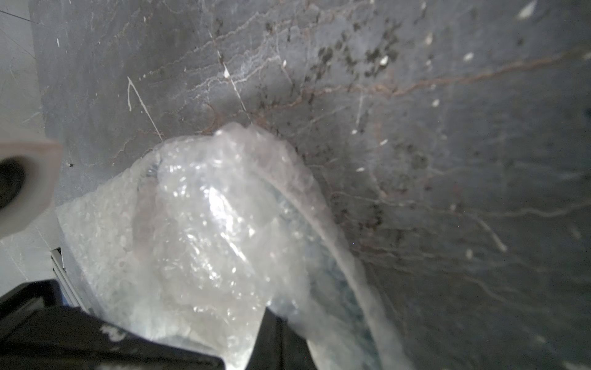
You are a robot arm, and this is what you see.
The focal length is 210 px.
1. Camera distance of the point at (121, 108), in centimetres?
Its depth is about 18 cm.
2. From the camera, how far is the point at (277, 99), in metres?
It's 0.09 m away.
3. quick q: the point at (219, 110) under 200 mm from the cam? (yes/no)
yes
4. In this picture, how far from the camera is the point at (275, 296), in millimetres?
I'd estimate 92 mm.
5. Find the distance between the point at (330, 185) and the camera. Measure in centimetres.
The point at (330, 185) sits about 8 cm away.
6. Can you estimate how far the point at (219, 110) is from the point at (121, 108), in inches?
Around 5 in, point to point.
